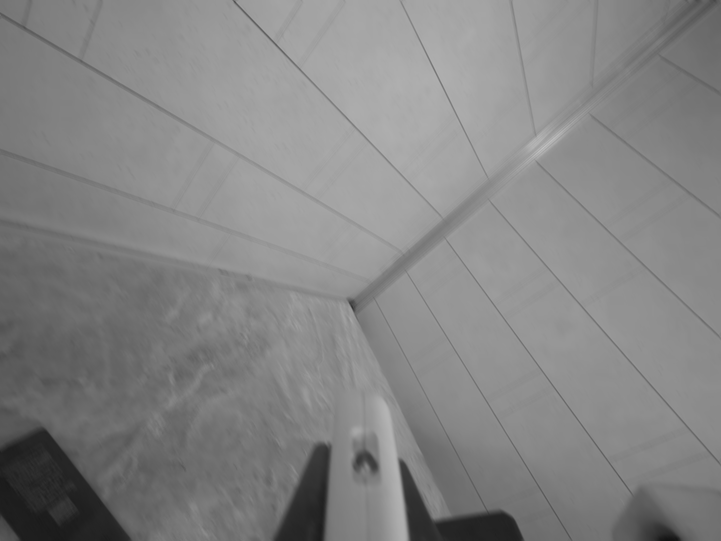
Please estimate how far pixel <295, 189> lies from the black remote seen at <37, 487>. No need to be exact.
0.44 metres.
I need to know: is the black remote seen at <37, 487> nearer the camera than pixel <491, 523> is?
No.
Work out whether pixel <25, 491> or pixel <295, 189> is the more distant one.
Pixel <295, 189>.
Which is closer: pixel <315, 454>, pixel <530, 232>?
Pixel <315, 454>.
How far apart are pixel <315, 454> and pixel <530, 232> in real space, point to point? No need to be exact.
0.75 metres.
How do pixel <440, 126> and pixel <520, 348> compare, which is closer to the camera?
Pixel <440, 126>.
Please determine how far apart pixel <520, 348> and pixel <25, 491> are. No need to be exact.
0.77 metres.
